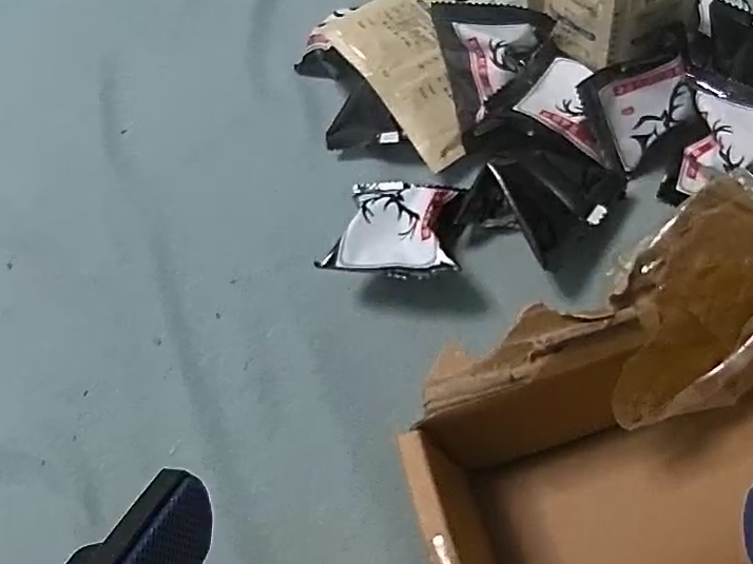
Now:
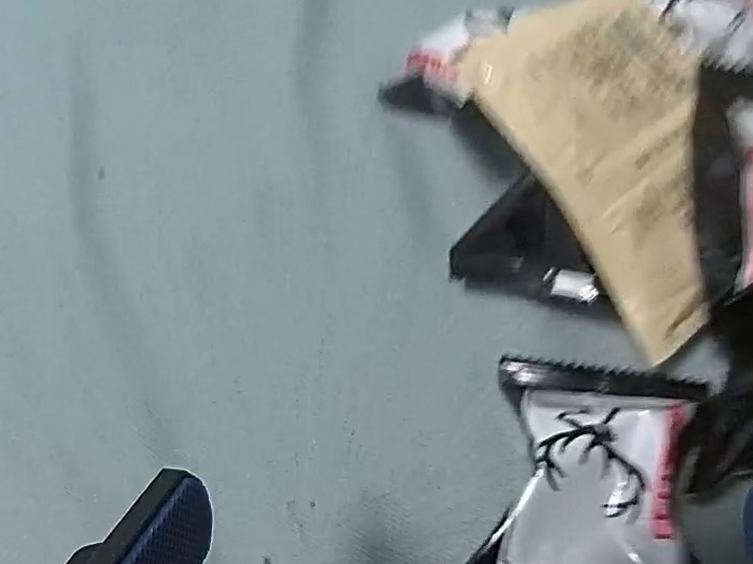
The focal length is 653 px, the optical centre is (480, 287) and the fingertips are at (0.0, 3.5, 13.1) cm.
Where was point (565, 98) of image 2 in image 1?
[376, 38]
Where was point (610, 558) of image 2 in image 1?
[400, 257]
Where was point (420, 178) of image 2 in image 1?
[316, 104]
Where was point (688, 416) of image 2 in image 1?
[453, 195]
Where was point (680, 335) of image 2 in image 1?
[451, 156]
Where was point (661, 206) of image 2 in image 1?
[435, 86]
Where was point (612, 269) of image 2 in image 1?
[403, 121]
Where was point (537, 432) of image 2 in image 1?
[362, 200]
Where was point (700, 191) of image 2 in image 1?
[451, 74]
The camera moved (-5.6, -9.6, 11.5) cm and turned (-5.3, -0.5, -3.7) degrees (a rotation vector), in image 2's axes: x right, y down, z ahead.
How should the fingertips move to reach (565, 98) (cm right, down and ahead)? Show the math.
Match in image 1: (376, 38)
Lens distortion: too large to triangulate
Estimated depth ≈ 15.6 cm
Right of the camera ≈ 2.1 cm
Down from the camera ≈ -4.7 cm
Offset = (right, down, depth) - fingertips = (2.1, -4.7, 15.6) - (0.0, 3.5, 13.1) = (2.1, -8.2, 2.5) cm
If I closed now, would that point be between the fingertips? no
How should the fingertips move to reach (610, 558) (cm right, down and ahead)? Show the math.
Match in image 1: (400, 257)
Lens distortion: large, but it mostly cancels out here
Without the rotation = (400, 257) rotated by (5.3, 0.5, 3.7) degrees = (409, 191)
Shift in y = 191 - 558 = -367 px
Pixels from centre = 191 - 287 = -96 px
Depth = (focal length · move down - pixels from centre · move ahead) / shift = (653 · (-9.6) - (-96) · 11.5) / (-367) = (-6268.8 - (-1104)) / (-367) = -5164.8 / (-367) = 14.1 cm
Right of the camera ≈ 3.0 cm
Down from the camera ≈ 6.3 cm
Offset = (right, down, depth) - fingertips = (3.0, 6.3, 14.1) - (0.0, 3.5, 13.1) = (3.0, 2.8, 1.0) cm
If I closed now, would that point be between the fingertips? no
